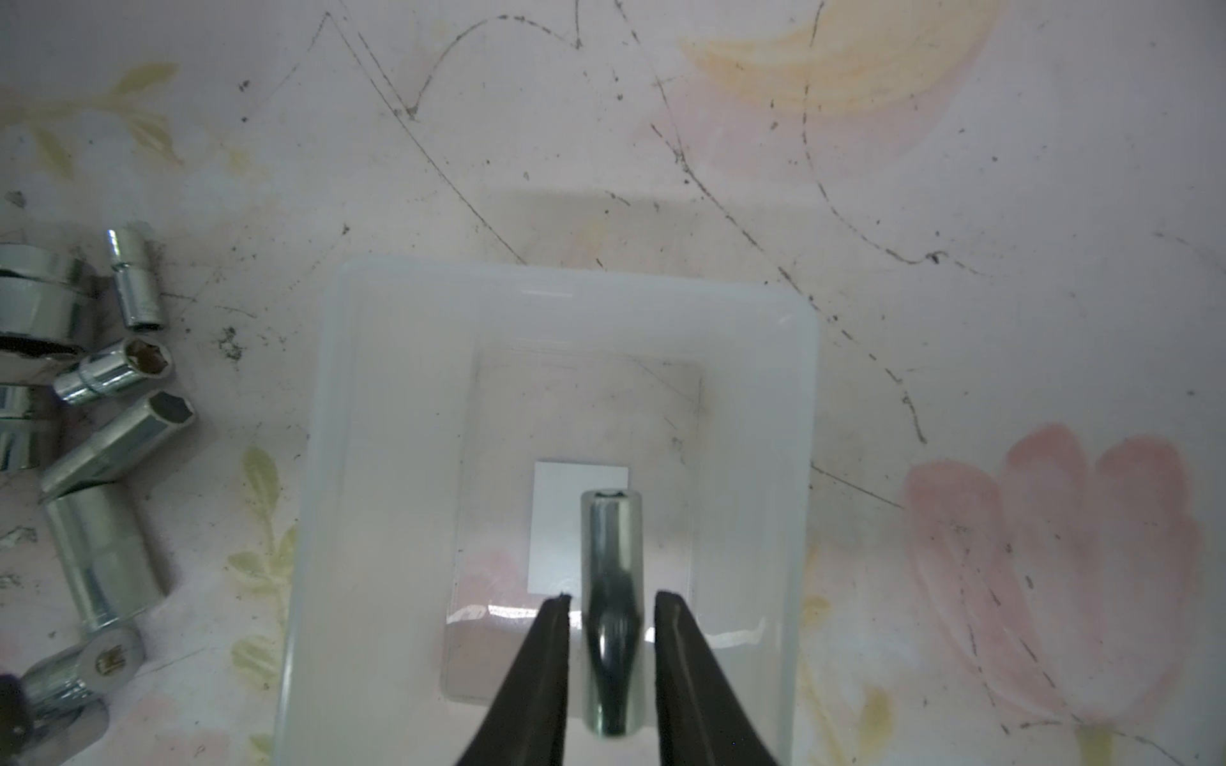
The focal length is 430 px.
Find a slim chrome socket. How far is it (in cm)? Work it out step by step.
Position in the image: (612, 563)
Endpoints: (581, 613), (643, 613)
Span in pixels = 643 - 581 = 62 px
Real span ≈ 1.3 cm
Distance from the camera = focal length · real span / span in pixels = 430 · 1.3 / 62 = 9.0 cm
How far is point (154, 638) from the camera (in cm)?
16.7
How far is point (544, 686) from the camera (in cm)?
7.0
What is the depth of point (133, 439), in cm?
15.8
